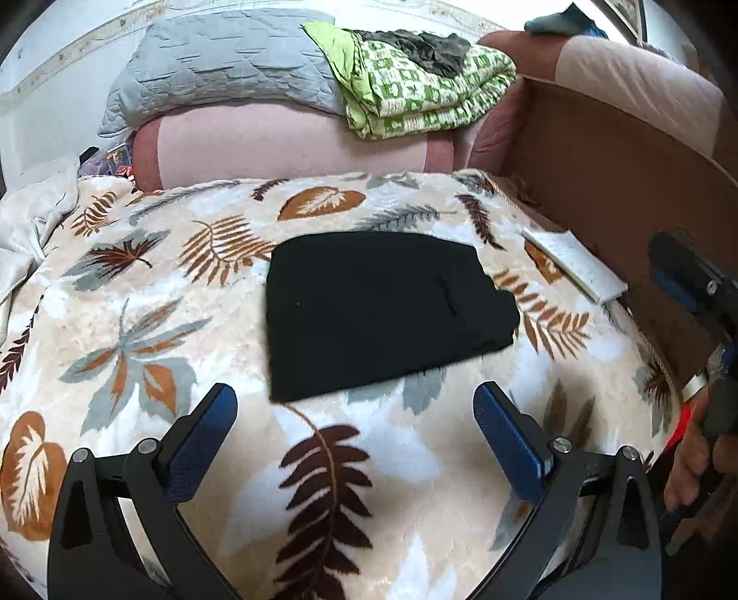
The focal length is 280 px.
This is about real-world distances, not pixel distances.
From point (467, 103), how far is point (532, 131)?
0.201 meters

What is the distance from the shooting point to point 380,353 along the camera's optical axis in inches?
7.66

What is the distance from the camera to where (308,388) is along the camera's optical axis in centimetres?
18.1

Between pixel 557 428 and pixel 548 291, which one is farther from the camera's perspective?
pixel 548 291

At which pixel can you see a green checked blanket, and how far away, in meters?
(429, 88), 0.443 meters

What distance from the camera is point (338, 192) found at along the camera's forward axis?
46.9 centimetres

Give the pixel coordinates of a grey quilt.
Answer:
(222, 60)

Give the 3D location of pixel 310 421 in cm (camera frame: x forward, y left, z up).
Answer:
(18.0, 3.0, -8.0)

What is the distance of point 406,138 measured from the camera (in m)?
0.560

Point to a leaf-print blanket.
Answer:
[139,333]

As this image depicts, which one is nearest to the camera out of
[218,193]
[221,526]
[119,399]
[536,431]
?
[536,431]

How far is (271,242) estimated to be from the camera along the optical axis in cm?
32.7

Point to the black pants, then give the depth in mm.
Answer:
(383, 309), 216 mm

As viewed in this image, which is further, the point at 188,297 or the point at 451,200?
the point at 451,200

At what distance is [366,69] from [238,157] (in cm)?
32.2

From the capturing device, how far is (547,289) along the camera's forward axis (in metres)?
0.323

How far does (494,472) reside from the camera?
0.156 metres

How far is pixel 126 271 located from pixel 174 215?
5.60 inches

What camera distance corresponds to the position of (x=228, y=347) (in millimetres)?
214

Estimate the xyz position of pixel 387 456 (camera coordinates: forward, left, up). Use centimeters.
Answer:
(16.6, -2.2, -10.0)

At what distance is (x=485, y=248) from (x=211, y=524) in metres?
0.432
